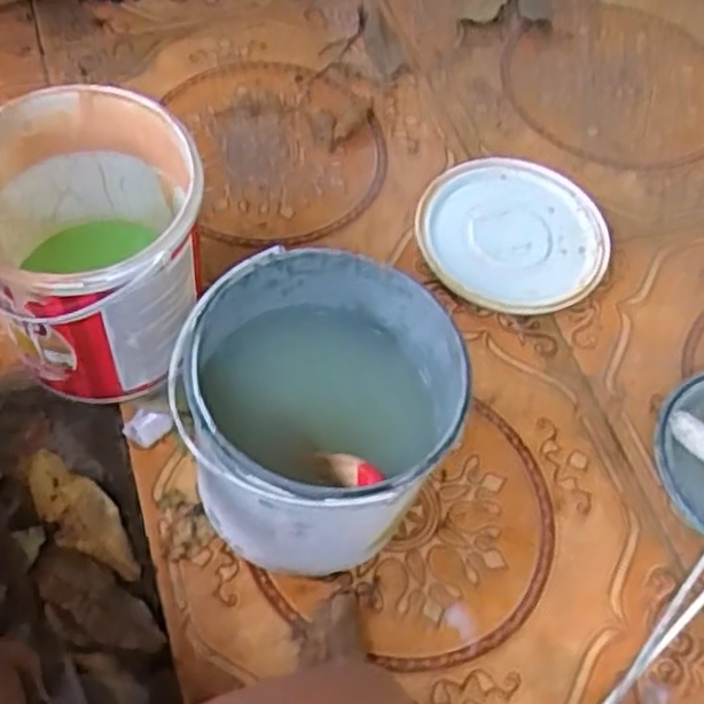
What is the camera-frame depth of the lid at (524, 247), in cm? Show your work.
Edge pixels: (414, 236), (610, 236)
Actual size across the view ≈ 18.8 cm
Size in pixels = 610 - 414 = 196 px
Focal length ≈ 830 px
Depth = focal length * actual size / size in pixels = 830 * 18.8 / 196 = 79.6 cm
